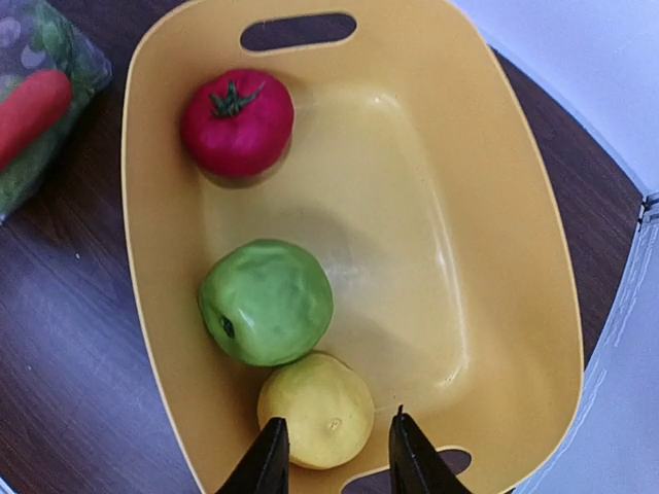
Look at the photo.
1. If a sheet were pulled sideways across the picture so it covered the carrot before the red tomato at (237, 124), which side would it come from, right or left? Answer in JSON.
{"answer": "left"}
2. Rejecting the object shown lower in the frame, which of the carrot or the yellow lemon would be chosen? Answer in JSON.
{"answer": "the carrot"}
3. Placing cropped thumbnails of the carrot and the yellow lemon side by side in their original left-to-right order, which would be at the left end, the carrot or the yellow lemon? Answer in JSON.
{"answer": "the carrot"}
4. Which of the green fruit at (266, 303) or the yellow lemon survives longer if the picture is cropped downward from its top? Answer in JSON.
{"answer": "the yellow lemon"}
